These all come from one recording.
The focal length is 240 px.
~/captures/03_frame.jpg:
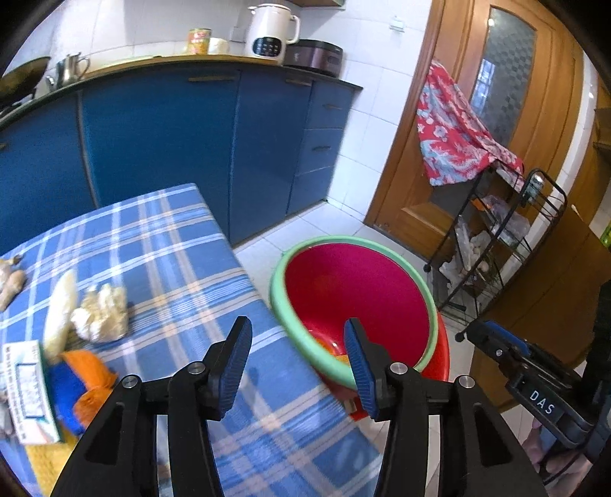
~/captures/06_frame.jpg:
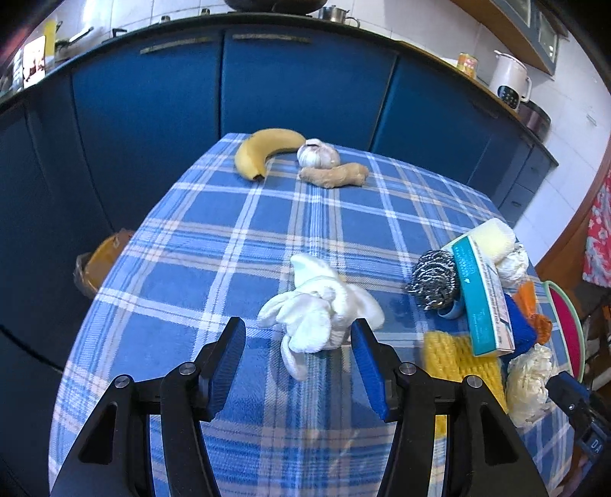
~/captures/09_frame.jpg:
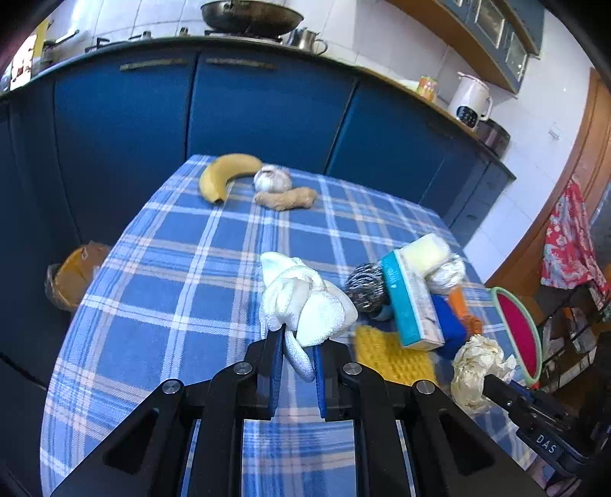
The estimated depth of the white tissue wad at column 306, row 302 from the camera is 4.2 in.
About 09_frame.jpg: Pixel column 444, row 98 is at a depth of 37.7 in.
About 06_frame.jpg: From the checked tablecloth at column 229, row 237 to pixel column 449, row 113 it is 27.0 in.
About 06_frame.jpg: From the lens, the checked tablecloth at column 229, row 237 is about 7.6 in away.
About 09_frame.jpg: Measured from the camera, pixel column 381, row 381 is 2.7 in away.
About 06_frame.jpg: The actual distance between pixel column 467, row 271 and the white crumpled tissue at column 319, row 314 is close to 4.5 in.
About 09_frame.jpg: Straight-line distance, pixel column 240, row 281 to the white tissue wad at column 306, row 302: 4.8 in.
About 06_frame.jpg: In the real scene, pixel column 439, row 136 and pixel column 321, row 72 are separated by 15.6 in, point to point.
